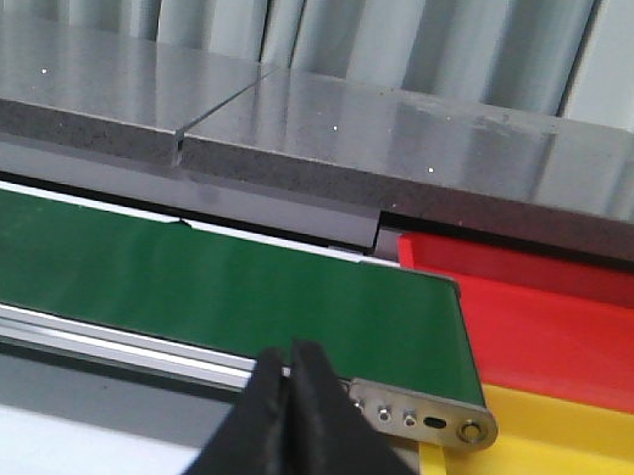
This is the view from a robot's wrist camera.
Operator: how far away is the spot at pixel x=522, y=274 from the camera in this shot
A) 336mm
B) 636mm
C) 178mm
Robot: B)
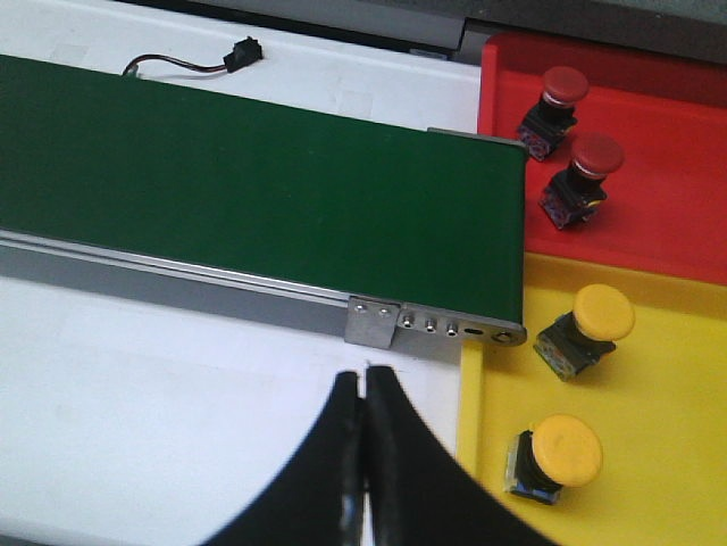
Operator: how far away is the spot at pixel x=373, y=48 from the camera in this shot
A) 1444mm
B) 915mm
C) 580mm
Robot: C)
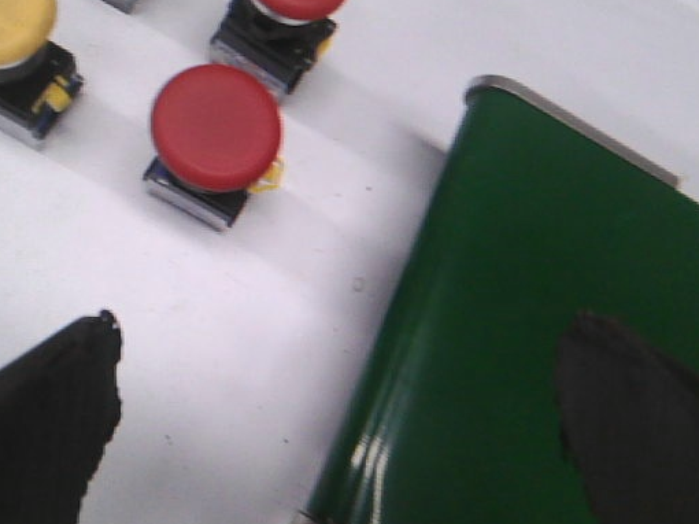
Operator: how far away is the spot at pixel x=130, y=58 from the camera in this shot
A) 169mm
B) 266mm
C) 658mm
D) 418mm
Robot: B)
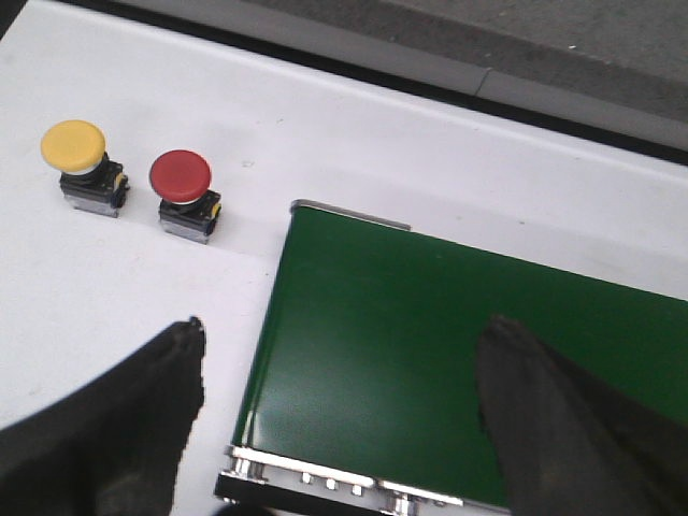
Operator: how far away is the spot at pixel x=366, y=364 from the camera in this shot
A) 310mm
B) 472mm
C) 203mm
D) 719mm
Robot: A)
